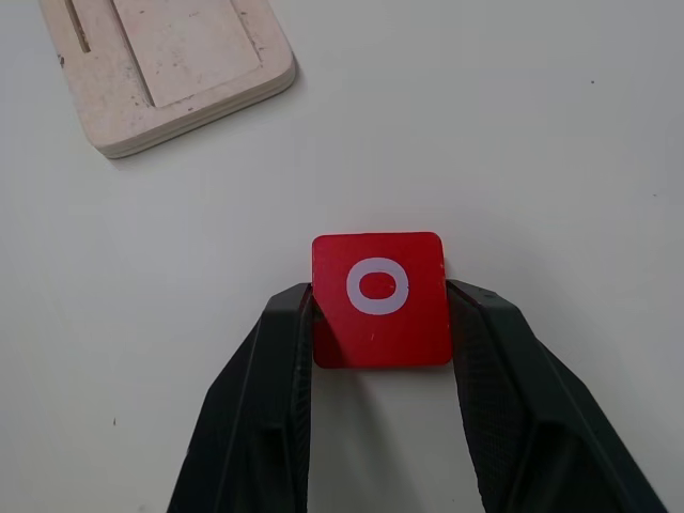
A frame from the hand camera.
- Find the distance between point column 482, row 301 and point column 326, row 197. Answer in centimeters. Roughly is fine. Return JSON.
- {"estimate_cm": 5}
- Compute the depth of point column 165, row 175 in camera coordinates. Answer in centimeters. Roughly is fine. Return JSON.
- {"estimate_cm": 12}
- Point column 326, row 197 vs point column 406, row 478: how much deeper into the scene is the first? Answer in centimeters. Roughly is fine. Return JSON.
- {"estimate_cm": 2}
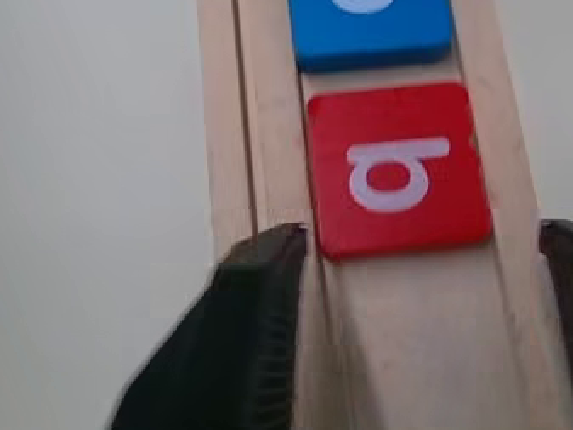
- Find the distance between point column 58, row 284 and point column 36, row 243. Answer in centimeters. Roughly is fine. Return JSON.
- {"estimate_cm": 1}
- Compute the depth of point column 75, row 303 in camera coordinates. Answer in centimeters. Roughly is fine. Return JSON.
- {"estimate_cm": 12}
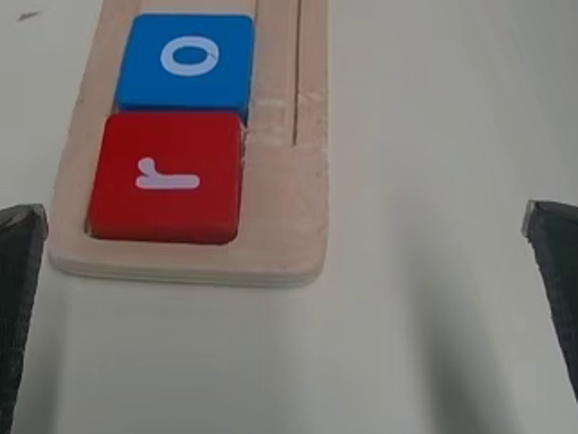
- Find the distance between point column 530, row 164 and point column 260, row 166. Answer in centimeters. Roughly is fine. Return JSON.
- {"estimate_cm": 6}
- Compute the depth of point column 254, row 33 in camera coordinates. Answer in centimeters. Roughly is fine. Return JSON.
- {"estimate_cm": 16}
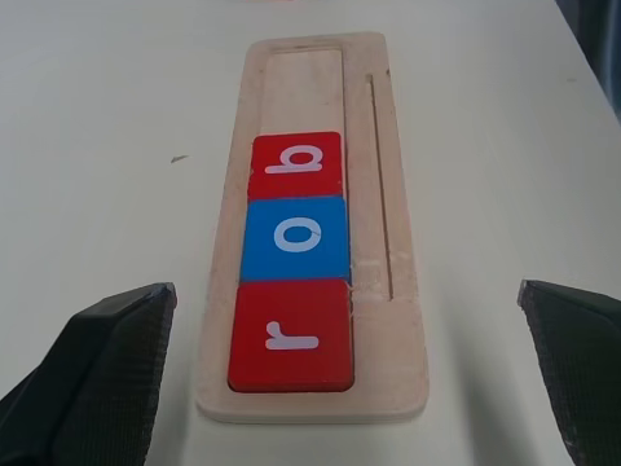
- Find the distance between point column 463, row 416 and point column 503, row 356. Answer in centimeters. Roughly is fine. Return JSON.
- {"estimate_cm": 2}
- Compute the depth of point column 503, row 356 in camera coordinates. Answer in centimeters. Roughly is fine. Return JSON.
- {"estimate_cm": 12}
